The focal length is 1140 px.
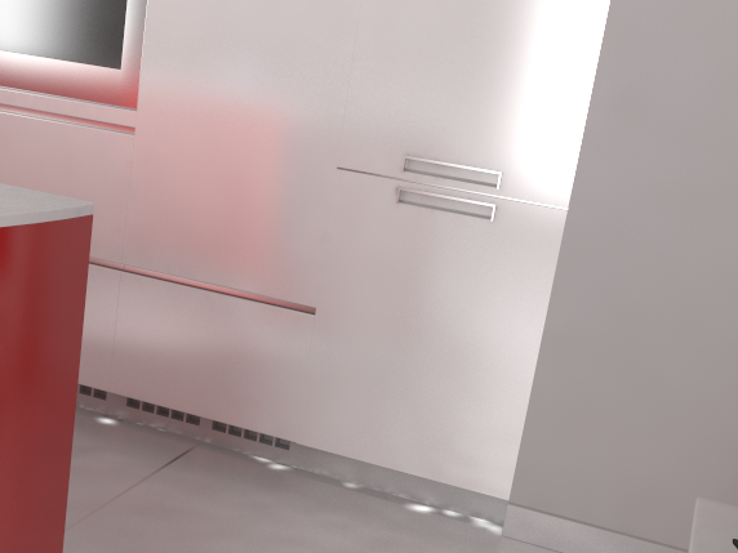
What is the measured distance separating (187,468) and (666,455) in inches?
49.1

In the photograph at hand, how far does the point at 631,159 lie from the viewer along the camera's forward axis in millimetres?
2777

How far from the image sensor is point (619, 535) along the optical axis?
2897 millimetres

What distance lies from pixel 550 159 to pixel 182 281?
1070 millimetres

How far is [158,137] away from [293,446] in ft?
3.10

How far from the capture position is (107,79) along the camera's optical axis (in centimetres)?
316

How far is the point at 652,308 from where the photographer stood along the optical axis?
2812 millimetres

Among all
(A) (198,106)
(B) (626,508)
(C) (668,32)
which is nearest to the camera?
(C) (668,32)

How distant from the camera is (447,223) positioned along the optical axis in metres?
2.93

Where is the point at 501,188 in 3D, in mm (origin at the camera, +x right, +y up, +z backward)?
(323, 215, -2878)

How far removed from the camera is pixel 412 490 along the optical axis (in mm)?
3123

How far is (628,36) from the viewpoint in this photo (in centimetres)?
274

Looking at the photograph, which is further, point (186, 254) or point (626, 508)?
point (186, 254)

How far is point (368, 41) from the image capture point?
115 inches

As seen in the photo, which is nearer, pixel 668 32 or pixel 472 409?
pixel 668 32

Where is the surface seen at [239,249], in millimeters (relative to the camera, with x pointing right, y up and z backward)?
(-355, 74, -3118)

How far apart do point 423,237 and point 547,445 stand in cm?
62

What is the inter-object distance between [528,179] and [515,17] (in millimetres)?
387

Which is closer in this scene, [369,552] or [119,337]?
[369,552]

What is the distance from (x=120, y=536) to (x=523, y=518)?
104 centimetres

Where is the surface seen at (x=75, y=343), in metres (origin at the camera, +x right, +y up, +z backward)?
(-0.50, -0.11, -1.90)

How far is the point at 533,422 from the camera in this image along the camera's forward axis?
9.65 feet

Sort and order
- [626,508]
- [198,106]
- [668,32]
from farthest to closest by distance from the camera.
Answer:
1. [198,106]
2. [626,508]
3. [668,32]
